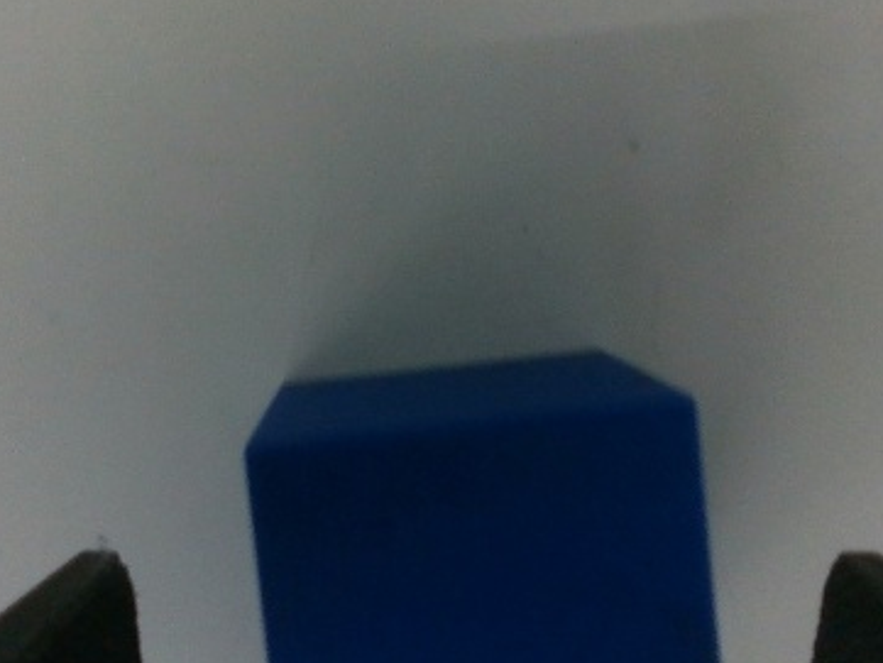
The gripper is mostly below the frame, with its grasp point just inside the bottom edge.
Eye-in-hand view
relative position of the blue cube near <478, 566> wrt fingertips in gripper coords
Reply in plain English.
0.0 inches right, 0.5 inches up and 0.1 inches back, relative to the hand.

